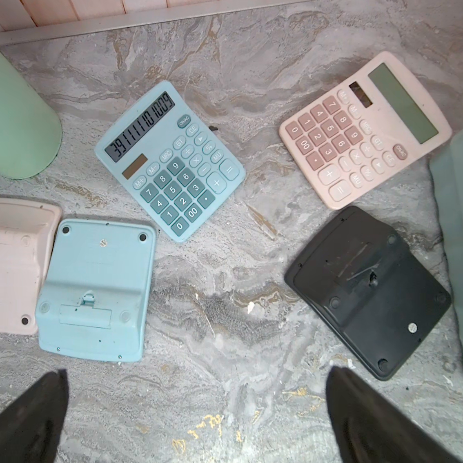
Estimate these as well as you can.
1. Which of the pink calculator located at (373, 125) or the blue calculator located at (161, 152) would a right-to-left scan of the image pass over first?
The pink calculator.
2. To have a horizontal scan of the image reach the blue calculator located at (161, 152) only after the pink calculator located at (373, 125), should it begin at the right or left edge?
Right.
